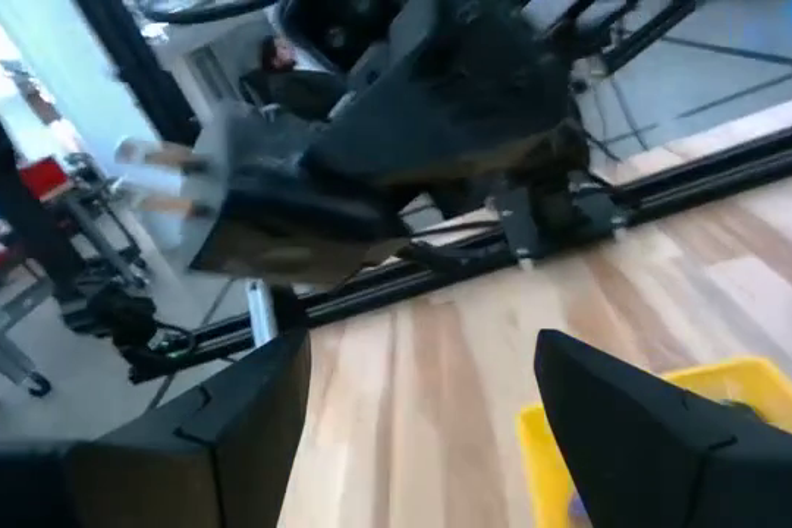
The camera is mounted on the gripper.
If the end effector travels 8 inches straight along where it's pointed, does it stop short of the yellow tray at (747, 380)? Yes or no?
no
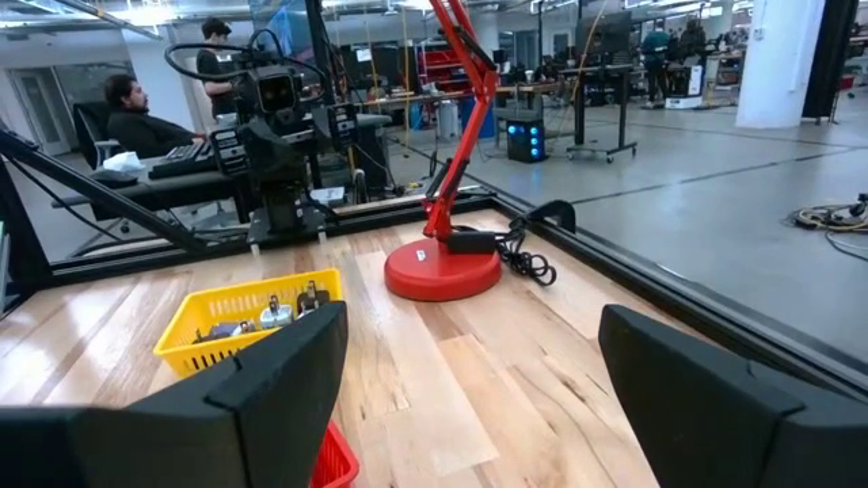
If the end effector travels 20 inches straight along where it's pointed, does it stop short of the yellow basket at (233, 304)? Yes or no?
no
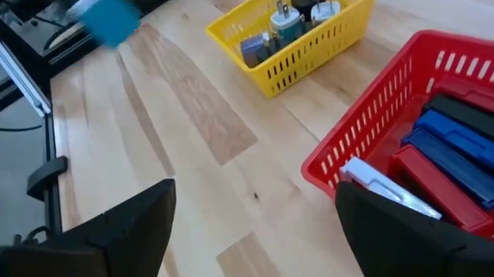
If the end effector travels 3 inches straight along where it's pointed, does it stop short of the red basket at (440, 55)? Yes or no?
yes
